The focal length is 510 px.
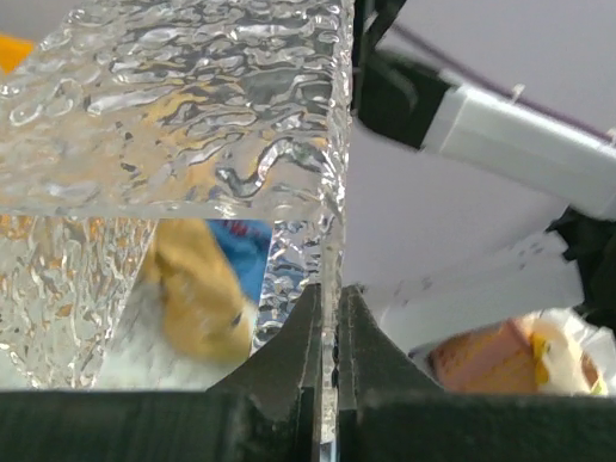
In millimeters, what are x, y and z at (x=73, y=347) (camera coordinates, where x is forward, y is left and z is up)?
(159, 70, -35)

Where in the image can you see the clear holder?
(191, 91)

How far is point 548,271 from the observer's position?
42.6 centimetres

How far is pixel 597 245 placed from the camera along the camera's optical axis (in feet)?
1.339

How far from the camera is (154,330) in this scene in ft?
1.676

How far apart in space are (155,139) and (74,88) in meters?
0.034

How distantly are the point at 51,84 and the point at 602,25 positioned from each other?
722 millimetres

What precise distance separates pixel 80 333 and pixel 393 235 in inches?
26.69

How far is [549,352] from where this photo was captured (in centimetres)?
74.2

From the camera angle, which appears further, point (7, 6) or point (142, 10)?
point (7, 6)

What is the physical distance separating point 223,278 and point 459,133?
0.985 feet

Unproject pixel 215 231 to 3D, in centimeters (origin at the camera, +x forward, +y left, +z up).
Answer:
(58.1, 10.2, 0.0)

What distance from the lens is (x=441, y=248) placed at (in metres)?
0.812

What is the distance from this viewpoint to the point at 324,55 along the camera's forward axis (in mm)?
135

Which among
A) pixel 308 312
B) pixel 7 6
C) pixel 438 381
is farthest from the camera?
pixel 438 381

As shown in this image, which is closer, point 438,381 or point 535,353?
point 535,353

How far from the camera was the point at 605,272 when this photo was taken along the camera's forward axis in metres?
0.404

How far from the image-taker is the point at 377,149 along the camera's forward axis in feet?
2.447
